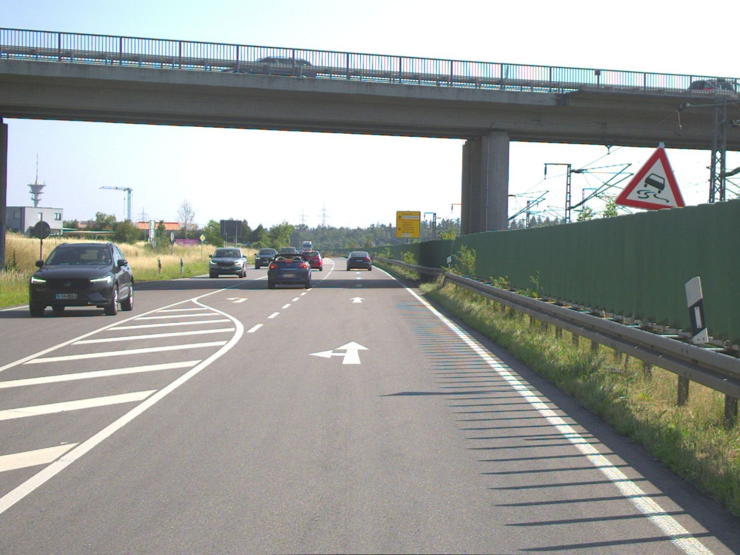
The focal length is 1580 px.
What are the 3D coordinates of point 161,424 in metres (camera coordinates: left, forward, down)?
(1.78, 13.50, 1.24)

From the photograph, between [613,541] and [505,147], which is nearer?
[613,541]

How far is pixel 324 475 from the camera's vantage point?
34.6ft

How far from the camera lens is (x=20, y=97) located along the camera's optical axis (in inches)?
2332

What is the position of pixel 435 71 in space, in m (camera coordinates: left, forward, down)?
(-2.74, 65.68, -8.47)

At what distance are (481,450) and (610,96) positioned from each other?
5732cm

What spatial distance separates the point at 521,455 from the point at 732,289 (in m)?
3.06

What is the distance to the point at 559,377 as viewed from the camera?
18892mm

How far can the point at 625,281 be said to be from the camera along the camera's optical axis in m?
19.6

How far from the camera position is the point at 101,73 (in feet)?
193

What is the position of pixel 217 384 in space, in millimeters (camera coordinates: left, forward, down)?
(1666, 17305, 1154)

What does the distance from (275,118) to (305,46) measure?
26.1 ft

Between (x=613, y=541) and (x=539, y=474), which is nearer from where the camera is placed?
(x=613, y=541)

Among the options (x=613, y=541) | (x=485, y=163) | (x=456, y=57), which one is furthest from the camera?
(x=485, y=163)

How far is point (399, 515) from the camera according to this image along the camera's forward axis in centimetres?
903

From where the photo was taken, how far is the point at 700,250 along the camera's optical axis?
1495cm

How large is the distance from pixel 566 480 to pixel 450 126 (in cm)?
6363

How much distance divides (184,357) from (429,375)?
4033mm

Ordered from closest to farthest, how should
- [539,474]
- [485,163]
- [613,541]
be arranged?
[613,541], [539,474], [485,163]

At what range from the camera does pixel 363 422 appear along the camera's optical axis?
1381cm

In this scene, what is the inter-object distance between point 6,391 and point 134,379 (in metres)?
1.82

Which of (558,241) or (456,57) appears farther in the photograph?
(456,57)

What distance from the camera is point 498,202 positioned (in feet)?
225
